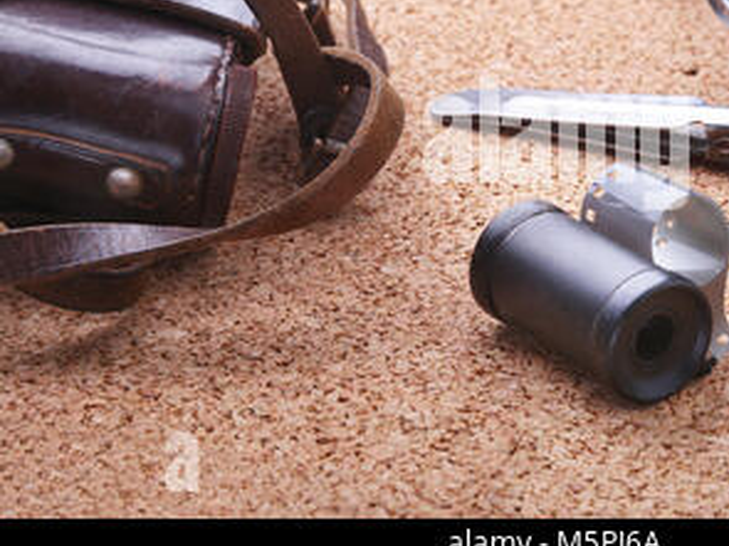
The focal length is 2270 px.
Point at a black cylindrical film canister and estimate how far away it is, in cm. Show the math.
Location: (591, 300)
Edge pixels: (483, 235), (703, 364)
Size in the image = sqrt((703 - 483)**2 + (364 - 235)**2) = 255 px
True size ~ 4.0 cm
Depth = focal length * true size / size in the image = 2270 * 4.0 / 255 = 35.6 cm
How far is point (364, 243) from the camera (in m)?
0.41
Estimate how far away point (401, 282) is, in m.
0.40
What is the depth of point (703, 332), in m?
0.36
